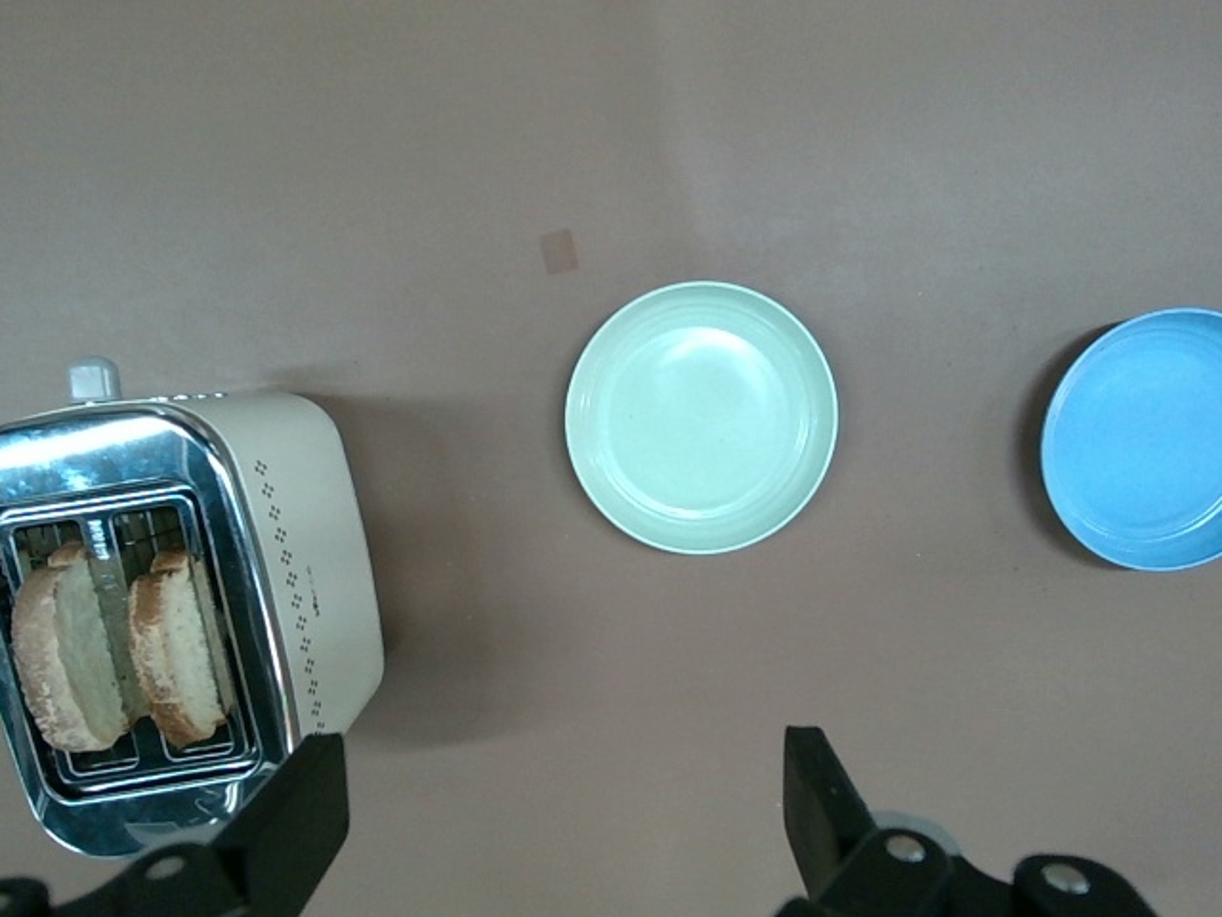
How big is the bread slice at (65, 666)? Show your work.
Physical size ≈ 9.1 cm
Edge pixels: (42, 570), (86, 750)
Size in the image = √((86 - 42)² + (750 - 570)²) = 185 px
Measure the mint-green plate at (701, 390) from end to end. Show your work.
Physical size ≈ 20.1 cm
Edge pixels: (701, 281), (701, 553)
Size in the image = 553 - 281 = 272 px
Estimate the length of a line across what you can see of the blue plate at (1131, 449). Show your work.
Physical size ≈ 18.7 cm
Edge pixels: (1131, 321), (1131, 566)
Size in the image = 566 - 321 = 245 px
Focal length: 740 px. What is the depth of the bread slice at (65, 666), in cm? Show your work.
Distance from the camera = focal length × physical size / size in the image = 740 × 9.1 / 185 = 36.4 cm
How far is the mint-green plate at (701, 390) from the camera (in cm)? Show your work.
Distance from the camera = focal length × physical size / size in the image = 740 × 20.1 / 272 = 54.7 cm
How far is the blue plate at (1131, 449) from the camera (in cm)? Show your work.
Distance from the camera = focal length × physical size / size in the image = 740 × 18.7 / 245 = 56.5 cm
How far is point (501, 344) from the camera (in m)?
0.554
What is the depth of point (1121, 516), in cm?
57.3
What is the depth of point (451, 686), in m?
0.589
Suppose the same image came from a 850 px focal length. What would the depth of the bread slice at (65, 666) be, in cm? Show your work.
Distance from the camera = focal length × physical size / size in the image = 850 × 9.1 / 185 = 41.8 cm
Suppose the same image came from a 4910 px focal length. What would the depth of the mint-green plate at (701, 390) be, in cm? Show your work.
Distance from the camera = focal length × physical size / size in the image = 4910 × 20.1 / 272 = 362.8 cm
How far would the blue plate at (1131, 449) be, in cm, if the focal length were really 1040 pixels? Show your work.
Distance from the camera = focal length × physical size / size in the image = 1040 × 18.7 / 245 = 79.4 cm
